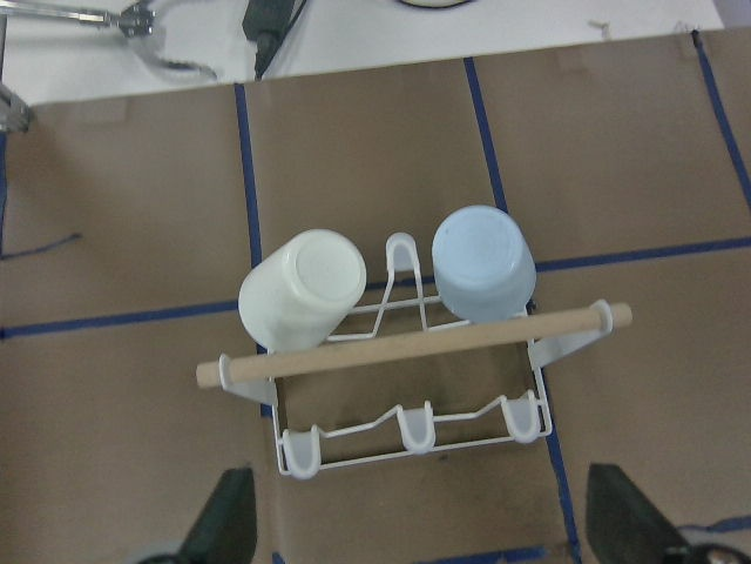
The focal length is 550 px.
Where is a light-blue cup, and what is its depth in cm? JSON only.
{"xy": [484, 264], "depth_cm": 34.8}
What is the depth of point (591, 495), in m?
0.142
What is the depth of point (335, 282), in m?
0.345
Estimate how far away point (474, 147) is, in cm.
53.5
